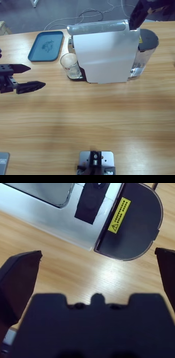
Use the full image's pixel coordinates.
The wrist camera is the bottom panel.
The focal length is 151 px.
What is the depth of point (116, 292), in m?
0.386
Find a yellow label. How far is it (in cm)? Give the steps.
Position in the image: (119, 215)
Edges: (112, 232), (126, 199)
Size in pixels = sqrt((126 - 112)**2 + (232 - 199)**2) = 36 px
Actual size ~ 4.6 cm
Distance from the camera = focal length * actual size / size in pixels = 151 * 4.6 / 36 = 19.3 cm
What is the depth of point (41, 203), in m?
0.145
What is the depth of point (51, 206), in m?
0.145
